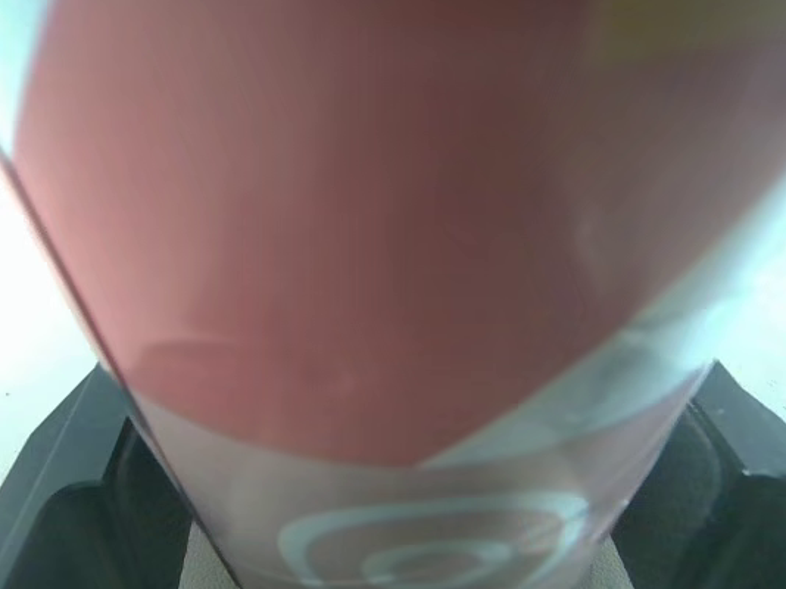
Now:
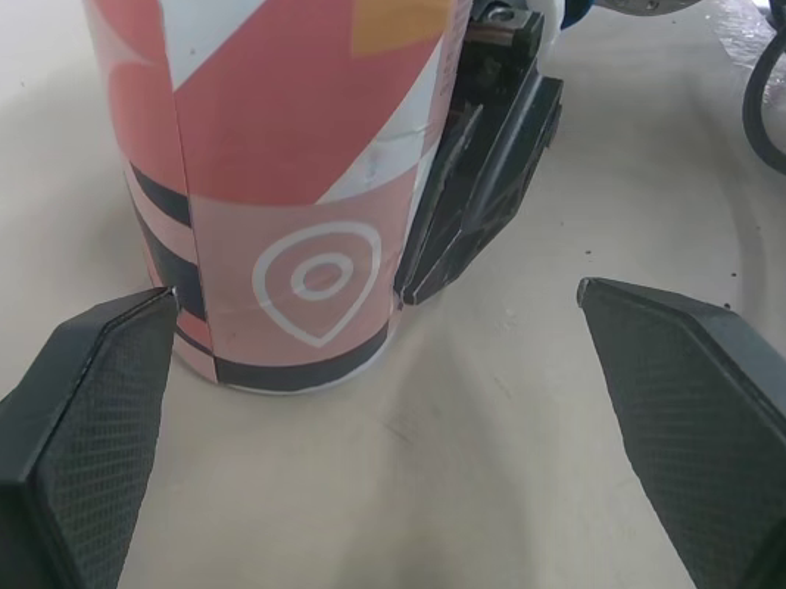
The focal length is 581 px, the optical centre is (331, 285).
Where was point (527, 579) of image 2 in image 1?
out of view
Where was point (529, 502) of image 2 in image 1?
out of view
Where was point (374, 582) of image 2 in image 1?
out of view
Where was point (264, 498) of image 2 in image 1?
out of view
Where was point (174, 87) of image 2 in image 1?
moved
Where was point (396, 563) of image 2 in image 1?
out of view
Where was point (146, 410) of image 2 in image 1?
on the gripper
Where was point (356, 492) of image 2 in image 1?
out of view
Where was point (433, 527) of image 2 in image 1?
out of view
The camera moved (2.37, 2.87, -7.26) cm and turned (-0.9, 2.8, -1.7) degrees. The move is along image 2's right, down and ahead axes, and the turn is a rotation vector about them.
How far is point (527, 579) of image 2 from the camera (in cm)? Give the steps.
Match in image 1: out of view, so can't triangulate
Estimated depth ≈ 11.3 cm
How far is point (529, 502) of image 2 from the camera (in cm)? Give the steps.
Match in image 1: out of view, so can't triangulate
Estimated depth ≈ 12.3 cm
